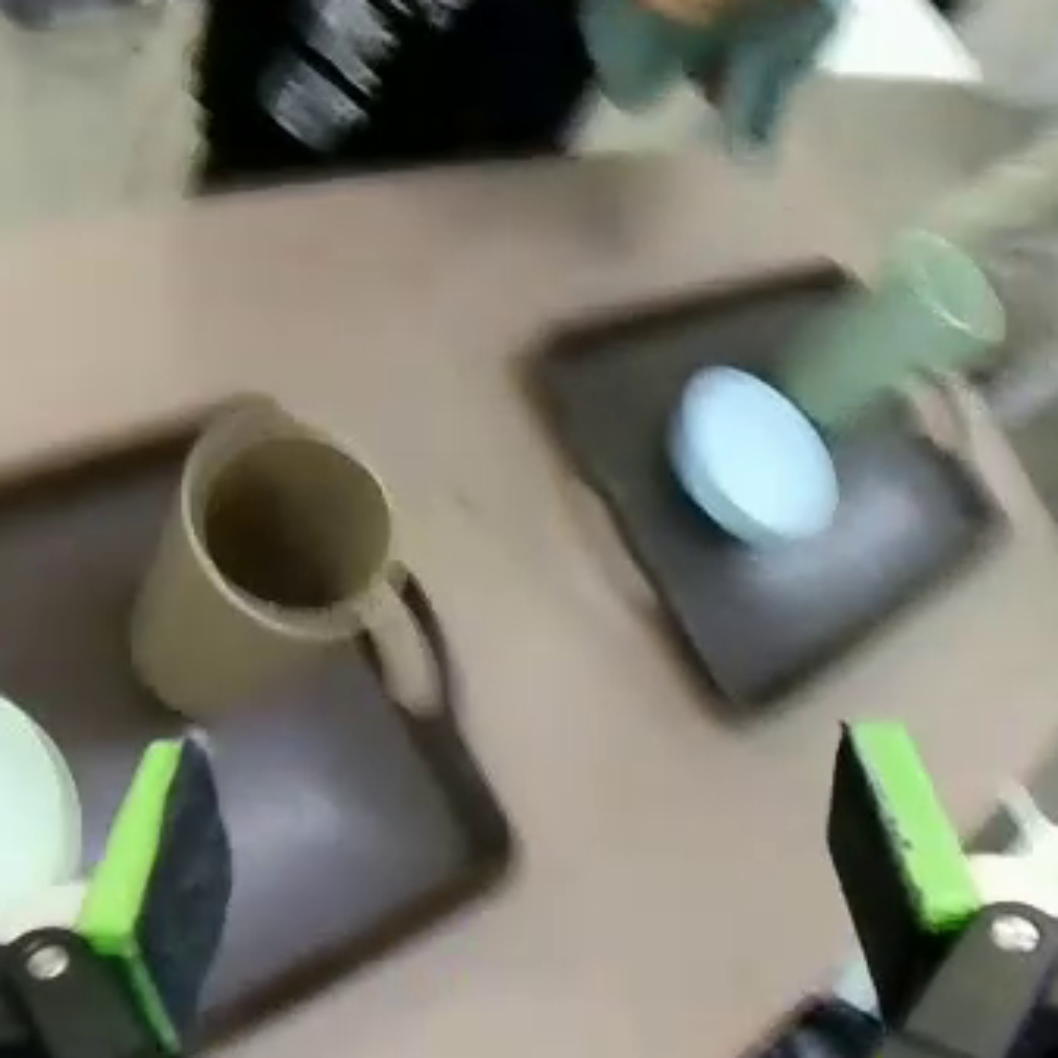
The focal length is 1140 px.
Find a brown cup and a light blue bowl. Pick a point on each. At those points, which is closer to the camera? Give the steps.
Brown cup: pixel (273, 568), depth ~ 50.6 cm
Light blue bowl: pixel (752, 464), depth ~ 74.7 cm
Comparison: 50.6 < 74.7
Answer: brown cup
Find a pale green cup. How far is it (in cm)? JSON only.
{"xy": [928, 317], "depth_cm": 77.9}
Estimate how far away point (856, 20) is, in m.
1.371
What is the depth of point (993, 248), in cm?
287.6
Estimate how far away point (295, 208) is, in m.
0.708
